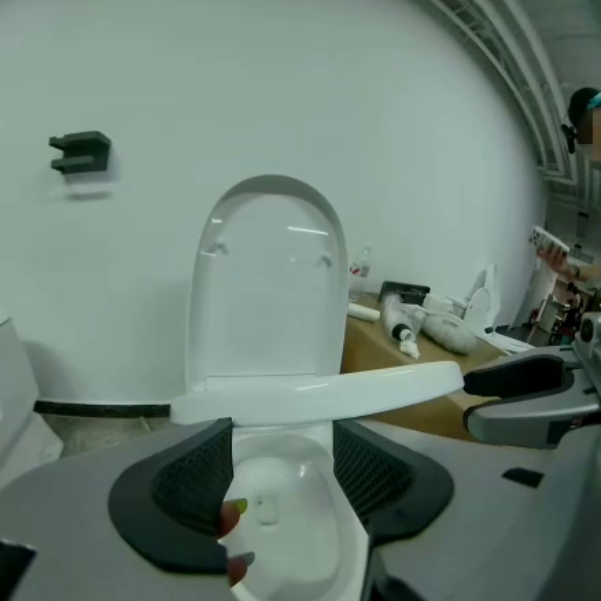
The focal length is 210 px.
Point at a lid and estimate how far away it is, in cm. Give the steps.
Location: (270, 273)
Endpoints: (192, 283), (346, 283)
Size in the image = 346 − 192 = 154 px
True size ≈ 36.0 cm
Depth = focal length × true size / size in the image = 210 × 36.0 / 154 = 49.1 cm
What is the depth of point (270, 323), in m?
0.502
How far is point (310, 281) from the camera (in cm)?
50.2
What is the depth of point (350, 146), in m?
0.620
